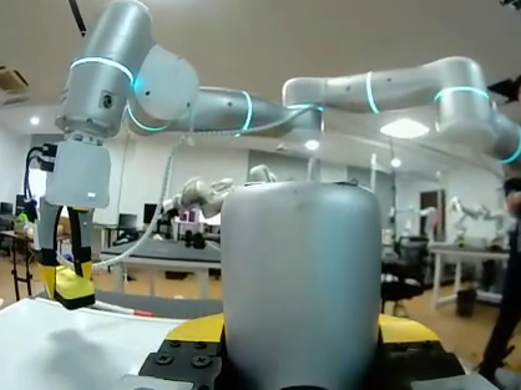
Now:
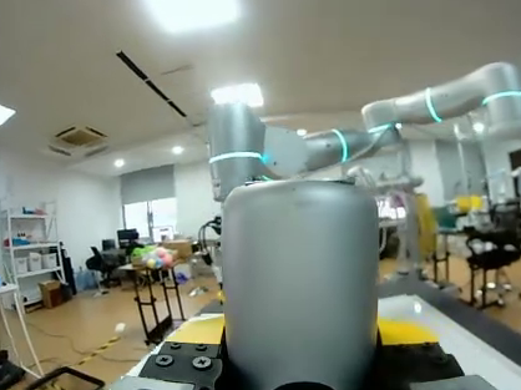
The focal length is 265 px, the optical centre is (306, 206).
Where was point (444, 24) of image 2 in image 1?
[393, 51]
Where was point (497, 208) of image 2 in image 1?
[402, 242]
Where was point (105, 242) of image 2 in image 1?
[3, 205]
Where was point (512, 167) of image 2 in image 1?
[422, 206]
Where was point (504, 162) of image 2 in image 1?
[414, 200]
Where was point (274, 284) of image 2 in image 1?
moved
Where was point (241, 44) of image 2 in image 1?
[184, 17]
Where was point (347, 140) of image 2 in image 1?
[254, 106]
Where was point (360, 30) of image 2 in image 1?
[306, 35]
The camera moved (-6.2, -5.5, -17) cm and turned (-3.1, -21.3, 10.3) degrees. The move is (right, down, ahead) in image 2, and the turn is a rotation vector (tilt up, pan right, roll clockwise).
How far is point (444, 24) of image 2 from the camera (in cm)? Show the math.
Match in image 1: (393, 51)
Lens distortion: too large to triangulate
Estimated depth ≈ 184.0 cm
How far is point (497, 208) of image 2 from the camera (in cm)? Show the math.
Match in image 1: (402, 242)
Lens distortion: too large to triangulate
Estimated depth ≈ 233.6 cm
